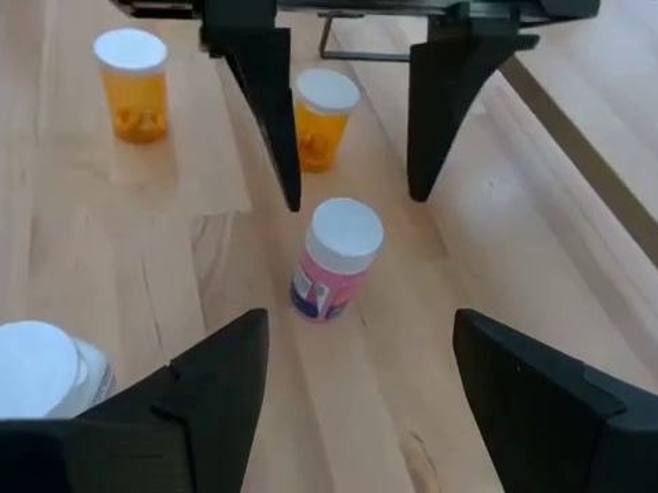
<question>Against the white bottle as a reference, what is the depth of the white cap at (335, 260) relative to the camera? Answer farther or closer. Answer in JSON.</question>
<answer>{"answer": "farther"}</answer>
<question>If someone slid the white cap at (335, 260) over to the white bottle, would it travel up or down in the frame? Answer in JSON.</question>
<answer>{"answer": "down"}</answer>
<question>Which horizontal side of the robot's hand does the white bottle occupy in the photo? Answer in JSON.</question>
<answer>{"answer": "left"}</answer>
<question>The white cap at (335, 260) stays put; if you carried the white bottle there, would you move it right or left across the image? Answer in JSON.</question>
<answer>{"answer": "right"}</answer>
